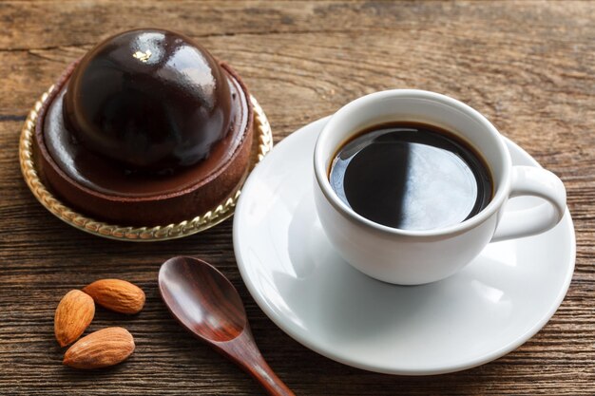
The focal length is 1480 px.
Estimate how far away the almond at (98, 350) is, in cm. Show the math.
Edges: (63, 356), (134, 341)
True span ≈ 2.5 cm
Apparent span = √((134 - 63)² + (356 - 341)²) = 73 px
Depth = focal length × true span / apparent span = 1480 × 2.5 / 73 = 50.7 cm
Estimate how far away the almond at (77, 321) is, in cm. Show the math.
Edges: (87, 294), (58, 342)
True span ≈ 2.0 cm
Apparent span = √((87 - 58)² + (342 - 294)²) = 56 px
Depth = focal length × true span / apparent span = 1480 × 2.0 / 56 = 52.9 cm
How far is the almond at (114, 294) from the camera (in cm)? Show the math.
Edges: (82, 288), (143, 308)
True span ≈ 2.3 cm
Apparent span = √((143 - 82)² + (308 - 288)²) = 64 px
Depth = focal length × true span / apparent span = 1480 × 2.3 / 64 = 53.2 cm
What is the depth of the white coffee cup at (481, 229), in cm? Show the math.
Edges: (314, 187), (565, 187)
True span ≈ 8.5 cm
Apparent span = 565 - 314 = 251 px
Depth = focal length × true span / apparent span = 1480 × 8.5 / 251 = 50.1 cm
